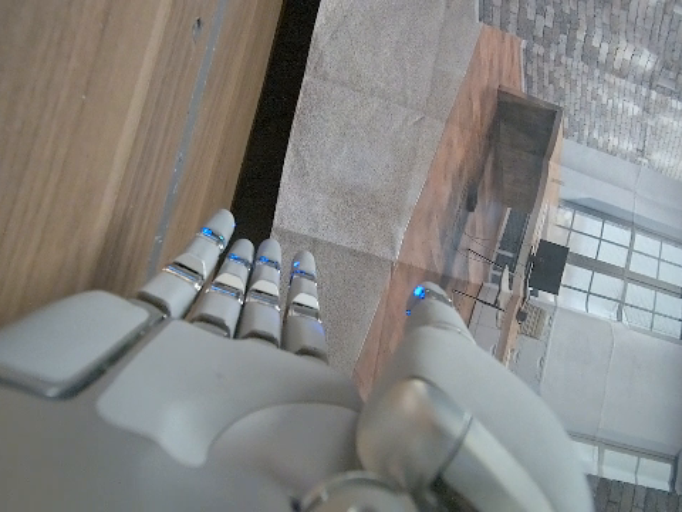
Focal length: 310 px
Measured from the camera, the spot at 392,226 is 0.492 m away.
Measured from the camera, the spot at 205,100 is 0.269 m away.
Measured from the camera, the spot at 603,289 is 0.563 m away.
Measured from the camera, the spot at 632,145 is 0.588 m away.
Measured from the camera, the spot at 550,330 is 0.539 m away.
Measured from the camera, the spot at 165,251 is 0.261 m away.
